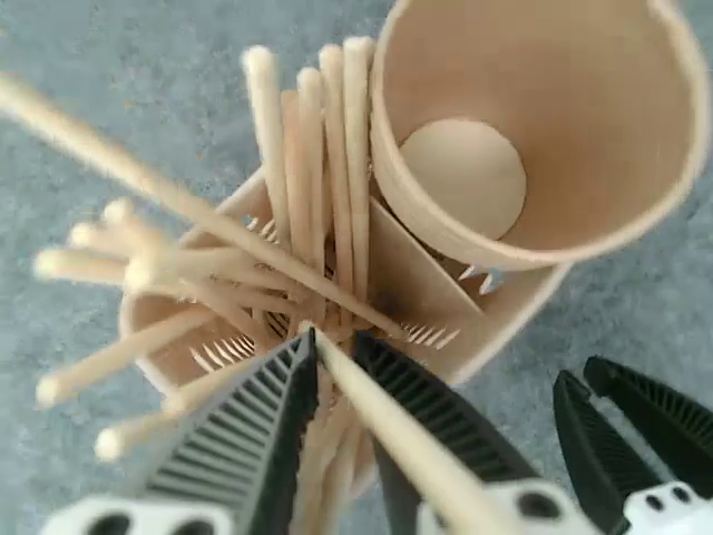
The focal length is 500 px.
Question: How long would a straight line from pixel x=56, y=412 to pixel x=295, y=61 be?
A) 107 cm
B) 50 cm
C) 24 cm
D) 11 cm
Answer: C

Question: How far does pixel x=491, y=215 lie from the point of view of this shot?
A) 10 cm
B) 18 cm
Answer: B

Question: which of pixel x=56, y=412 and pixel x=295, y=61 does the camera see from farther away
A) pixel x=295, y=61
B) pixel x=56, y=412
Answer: A

